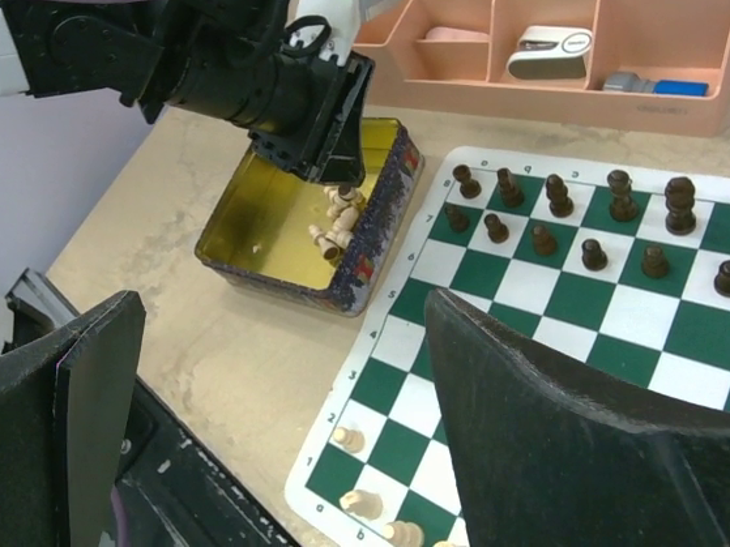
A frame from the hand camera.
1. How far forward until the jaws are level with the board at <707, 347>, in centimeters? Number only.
7.9
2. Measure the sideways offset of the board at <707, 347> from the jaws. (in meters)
0.252 to the right
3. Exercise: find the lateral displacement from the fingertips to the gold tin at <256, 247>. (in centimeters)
3.1 to the left
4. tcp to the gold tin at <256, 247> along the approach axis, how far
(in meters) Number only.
0.277
